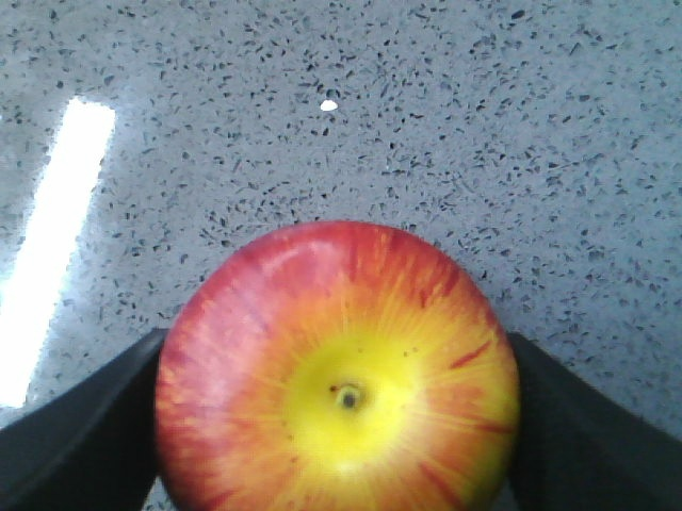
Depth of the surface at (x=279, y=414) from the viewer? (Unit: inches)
3.6 inches
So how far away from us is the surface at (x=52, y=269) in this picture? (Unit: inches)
6.1 inches
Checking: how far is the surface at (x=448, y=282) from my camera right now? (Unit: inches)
3.8 inches
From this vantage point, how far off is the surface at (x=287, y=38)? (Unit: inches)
6.7 inches
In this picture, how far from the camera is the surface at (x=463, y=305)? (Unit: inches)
3.8 inches
